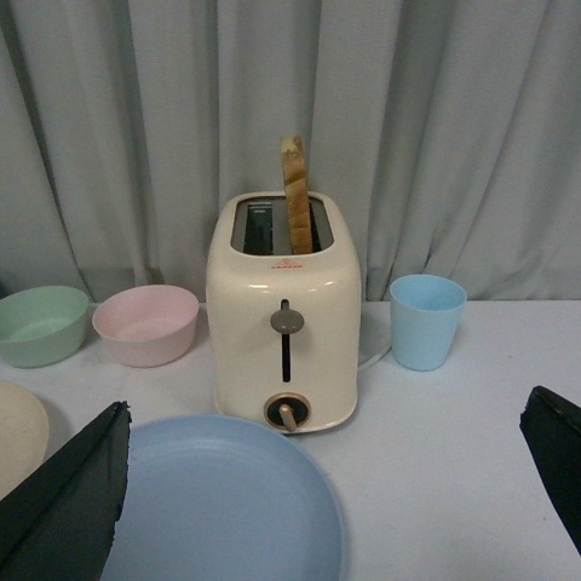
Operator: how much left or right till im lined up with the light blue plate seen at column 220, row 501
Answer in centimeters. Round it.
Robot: Left: 5 centimeters.
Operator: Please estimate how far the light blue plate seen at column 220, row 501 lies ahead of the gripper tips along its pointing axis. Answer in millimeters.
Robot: 170 millimeters.
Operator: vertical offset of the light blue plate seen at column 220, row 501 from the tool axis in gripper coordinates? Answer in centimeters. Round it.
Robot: Down: 26 centimeters.
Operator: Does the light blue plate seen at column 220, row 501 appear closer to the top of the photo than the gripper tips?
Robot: No.
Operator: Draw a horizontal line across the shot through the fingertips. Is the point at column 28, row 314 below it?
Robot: No.
